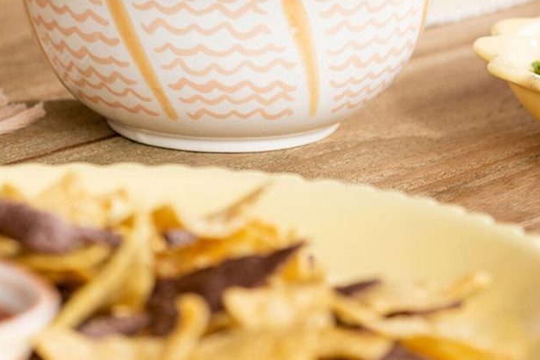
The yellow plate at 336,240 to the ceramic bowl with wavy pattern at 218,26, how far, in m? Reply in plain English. The distance separating the yellow plate at 336,240 and the ceramic bowl with wavy pattern at 218,26 is roughly 0.105 m.
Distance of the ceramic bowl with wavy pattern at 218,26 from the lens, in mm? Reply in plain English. Relative to the camera, the ceramic bowl with wavy pattern at 218,26 sits at a depth of 789 mm.
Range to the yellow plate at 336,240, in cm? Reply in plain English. The z-distance from the camera to the yellow plate at 336,240 is 71.2 cm.
